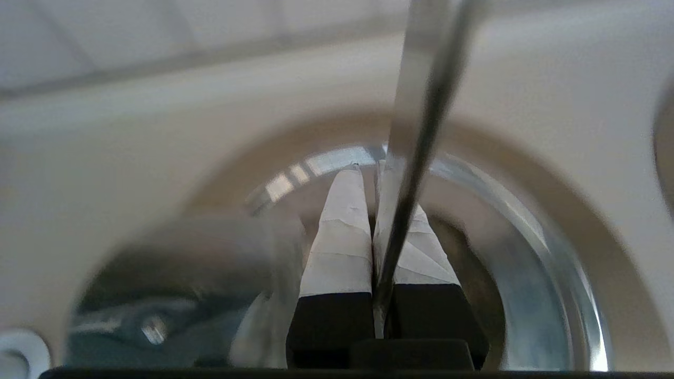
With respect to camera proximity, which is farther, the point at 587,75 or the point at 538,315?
the point at 587,75

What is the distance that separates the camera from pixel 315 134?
293 millimetres

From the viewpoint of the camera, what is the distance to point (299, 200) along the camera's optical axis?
260 mm

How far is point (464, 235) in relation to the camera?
0.836 feet

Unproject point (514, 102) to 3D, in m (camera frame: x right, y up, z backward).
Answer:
(0.156, 0.081, -0.300)

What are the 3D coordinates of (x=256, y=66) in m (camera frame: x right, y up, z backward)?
(-0.073, 0.115, -0.307)

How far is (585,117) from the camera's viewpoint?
0.288 metres

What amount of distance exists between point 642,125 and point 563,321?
0.184m

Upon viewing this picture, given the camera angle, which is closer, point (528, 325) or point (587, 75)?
point (528, 325)

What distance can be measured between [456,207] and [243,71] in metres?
0.218

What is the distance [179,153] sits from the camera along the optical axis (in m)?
0.296

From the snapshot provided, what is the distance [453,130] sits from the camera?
11.35 inches

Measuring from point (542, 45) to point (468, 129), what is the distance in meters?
0.124

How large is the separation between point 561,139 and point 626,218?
0.250ft

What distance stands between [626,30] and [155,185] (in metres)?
0.447

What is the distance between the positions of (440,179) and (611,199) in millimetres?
123

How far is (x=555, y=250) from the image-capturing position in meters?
0.236

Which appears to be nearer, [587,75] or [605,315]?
[605,315]

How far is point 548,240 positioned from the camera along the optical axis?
23.9 cm

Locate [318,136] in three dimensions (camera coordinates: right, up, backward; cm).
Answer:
(-1.7, 4.9, -29.1)

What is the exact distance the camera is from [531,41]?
12.53 inches
